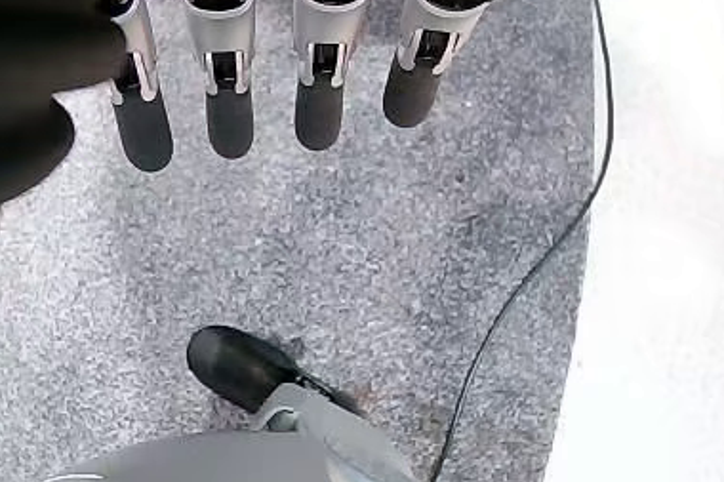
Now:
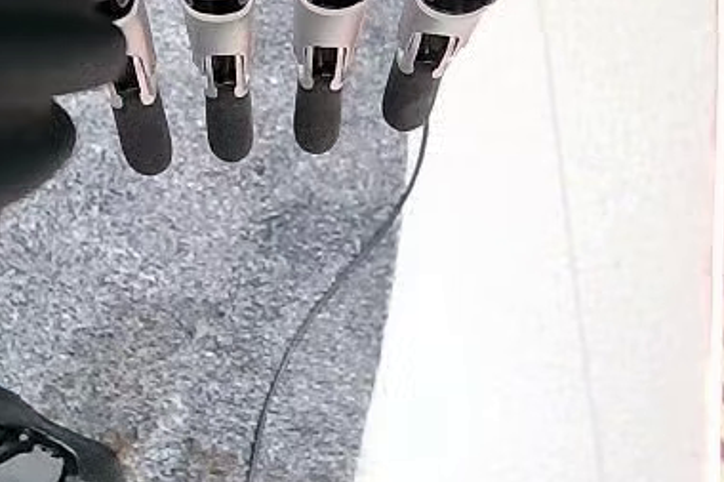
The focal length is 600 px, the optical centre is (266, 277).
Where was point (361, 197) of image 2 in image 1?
[551, 196]
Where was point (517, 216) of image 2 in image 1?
[706, 208]
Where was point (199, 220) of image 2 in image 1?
[410, 220]
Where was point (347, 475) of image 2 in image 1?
[548, 433]
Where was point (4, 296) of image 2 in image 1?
[271, 280]
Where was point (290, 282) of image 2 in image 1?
[490, 270]
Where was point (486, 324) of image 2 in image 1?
[678, 308]
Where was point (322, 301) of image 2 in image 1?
[521, 286]
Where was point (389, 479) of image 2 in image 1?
[586, 439]
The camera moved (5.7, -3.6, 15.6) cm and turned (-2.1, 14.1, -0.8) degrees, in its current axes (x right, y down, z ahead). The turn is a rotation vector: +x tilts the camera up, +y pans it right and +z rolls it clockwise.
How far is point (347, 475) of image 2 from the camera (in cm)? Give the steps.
Same point in image 1: (548, 433)
Lens distortion: small
With the camera's turn undone = (548, 433) rotated by (2.1, -14.1, 0.8) degrees = (380, 401)
Parallax in y = 401 - 475 = -74 px
Pixels from centre = 401 - 277 = 124 px
Depth = (focal length · move down - pixels from centre · move ahead) / parallax = (600 · (-3.6) - 124 · 15.6) / (-74) = (-2160 - 1934.4) / (-74) = -4094.4 / (-74) = 55.3 cm
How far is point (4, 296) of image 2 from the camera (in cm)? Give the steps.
Same point in image 1: (271, 280)
Lens distortion: small
With the camera's turn undone = (271, 280) rotated by (2.1, -14.1, 0.8) degrees = (121, 257)
Parallax in x = 121 - 4 = 117 px
Pixels from centre = 121 - 266 = -145 px
Depth = (focal length · move right - pixels from centre · move ahead) / parallax = (600 · 5.7 - (-145) · 15.6) / 117 = (3420 - (-2262)) / 117 = 5682 / 117 = 48.6 cm
